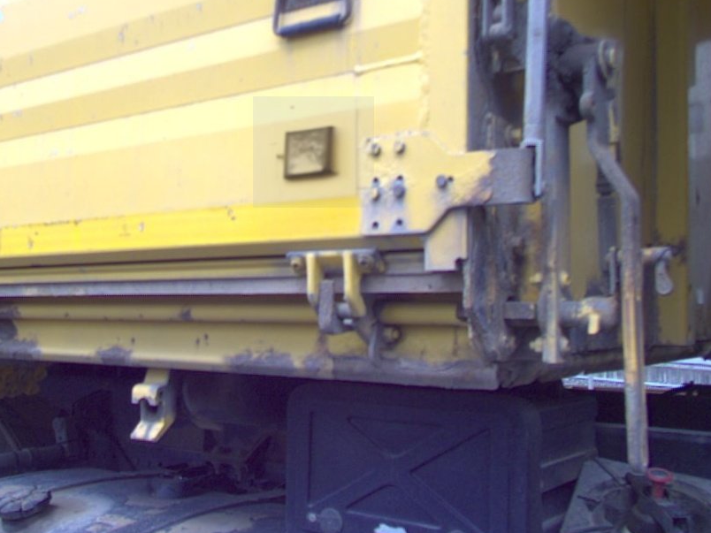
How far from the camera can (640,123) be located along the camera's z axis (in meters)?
1.34

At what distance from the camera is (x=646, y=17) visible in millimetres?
1315

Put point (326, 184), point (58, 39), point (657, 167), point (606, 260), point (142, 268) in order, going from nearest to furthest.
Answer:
point (606, 260) < point (657, 167) < point (142, 268) < point (326, 184) < point (58, 39)

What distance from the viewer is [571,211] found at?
1.06 metres

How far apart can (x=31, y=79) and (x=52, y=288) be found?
55 cm

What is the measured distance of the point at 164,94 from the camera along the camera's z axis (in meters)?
1.77

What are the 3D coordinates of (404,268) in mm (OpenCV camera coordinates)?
(63, 3, 1245)

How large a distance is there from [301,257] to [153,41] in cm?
44

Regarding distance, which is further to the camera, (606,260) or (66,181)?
(66,181)

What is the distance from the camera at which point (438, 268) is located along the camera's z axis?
1221 mm

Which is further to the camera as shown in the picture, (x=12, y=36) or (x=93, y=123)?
(x=93, y=123)

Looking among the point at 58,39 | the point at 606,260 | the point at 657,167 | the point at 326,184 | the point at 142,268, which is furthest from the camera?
the point at 58,39

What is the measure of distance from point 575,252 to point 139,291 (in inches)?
29.2

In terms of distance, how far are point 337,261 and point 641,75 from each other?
48 centimetres

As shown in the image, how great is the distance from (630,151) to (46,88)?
1159 mm

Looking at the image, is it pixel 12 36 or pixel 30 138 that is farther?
pixel 30 138

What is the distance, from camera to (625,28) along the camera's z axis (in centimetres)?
135

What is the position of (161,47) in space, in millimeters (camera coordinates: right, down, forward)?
(-319, -351, 1430)

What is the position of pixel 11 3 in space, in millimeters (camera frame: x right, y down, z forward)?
(-590, -445, 1463)

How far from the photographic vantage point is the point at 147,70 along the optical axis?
178 centimetres

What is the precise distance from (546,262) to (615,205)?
313 millimetres

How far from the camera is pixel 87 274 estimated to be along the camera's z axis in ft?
4.84

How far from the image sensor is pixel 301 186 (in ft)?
5.43
